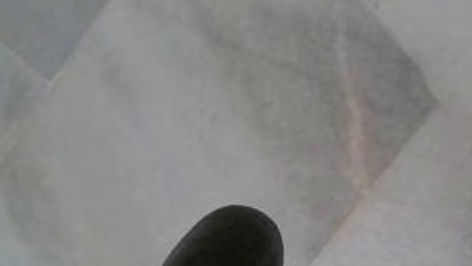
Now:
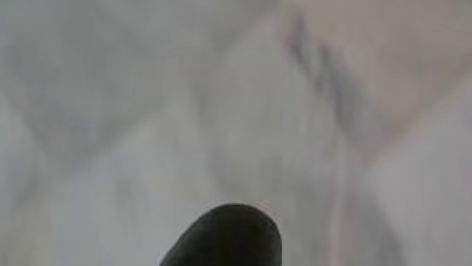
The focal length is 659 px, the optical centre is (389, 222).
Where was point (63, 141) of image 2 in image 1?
[34, 37]
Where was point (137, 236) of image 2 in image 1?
[140, 118]
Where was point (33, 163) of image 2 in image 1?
[9, 68]
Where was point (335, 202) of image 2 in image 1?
[338, 34]
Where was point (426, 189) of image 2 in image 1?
out of view
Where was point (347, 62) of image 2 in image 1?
out of view
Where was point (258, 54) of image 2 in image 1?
out of view
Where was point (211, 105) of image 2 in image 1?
out of view
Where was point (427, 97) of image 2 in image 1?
out of view
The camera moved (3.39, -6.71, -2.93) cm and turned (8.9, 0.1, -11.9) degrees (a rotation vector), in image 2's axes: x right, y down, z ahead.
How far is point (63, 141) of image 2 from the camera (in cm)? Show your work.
In image 1: (34, 37)
Lens distortion: small
With the camera's turn undone = (34, 37) rotated by (-8.9, -0.1, 11.9) degrees = (80, 77)
Shift in y = 77 - 141 = -64 px
Pixels from centre = 77 - 222 = -145 px
Depth = (focal length · move down - pixels from centre · move ahead) / shift = (659 · (-6.71) - (-145) · (-2.93)) / (-64) = (-4421.89 - 424.85) / (-64) = -4846.74 / (-64) = 75.7 cm
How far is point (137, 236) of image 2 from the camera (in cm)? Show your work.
In image 1: (140, 118)
Lens distortion: small
With the camera's turn undone = (140, 118) rotated by (-8.9, -0.1, 11.9) degrees = (159, 172)
Shift in y = 172 - 236 = -64 px
Pixels from centre = 172 - 222 = -50 px
Depth = (focal length · move down - pixels from centre · move ahead) / shift = (659 · (-6.71) - (-50) · (-2.93)) / (-64) = (-4421.89 - 146.5) / (-64) = -4568.39 / (-64) = 71.4 cm
